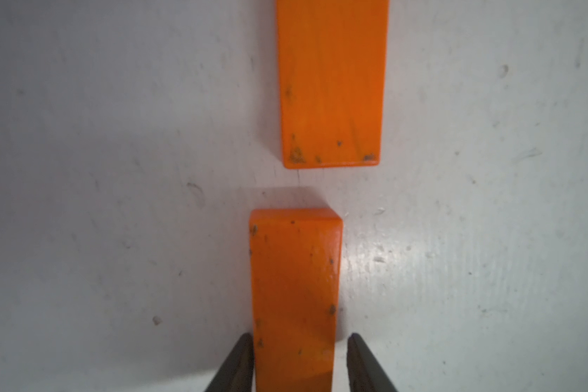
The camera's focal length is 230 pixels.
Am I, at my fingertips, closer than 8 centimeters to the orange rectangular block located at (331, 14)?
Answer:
Nope.
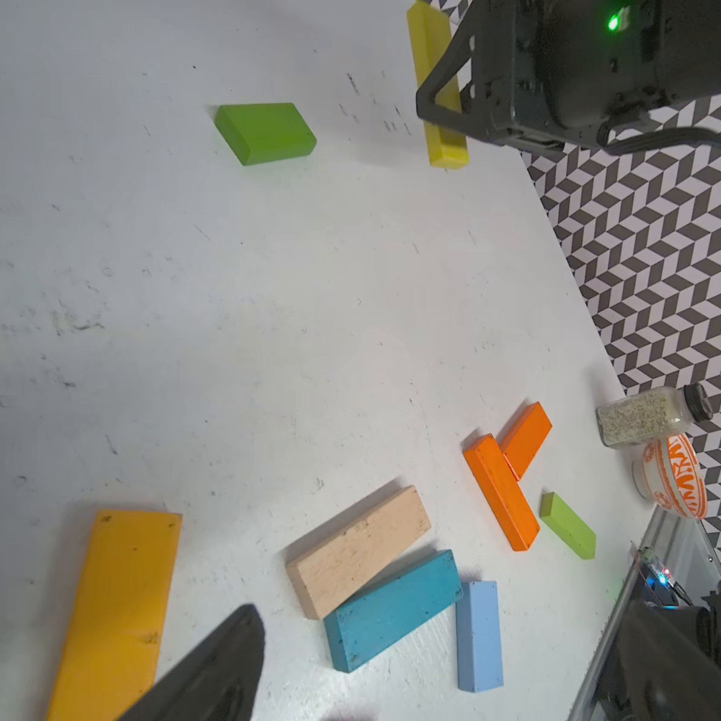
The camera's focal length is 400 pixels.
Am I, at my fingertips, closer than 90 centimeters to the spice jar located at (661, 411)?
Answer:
Yep.
